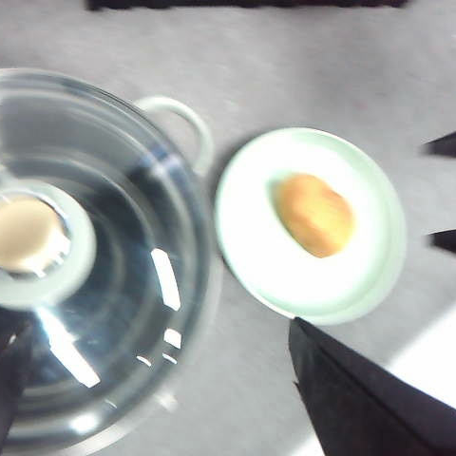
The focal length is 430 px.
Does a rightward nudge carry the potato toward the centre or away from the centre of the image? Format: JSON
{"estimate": "away from the centre"}
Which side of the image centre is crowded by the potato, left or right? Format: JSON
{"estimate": "right"}
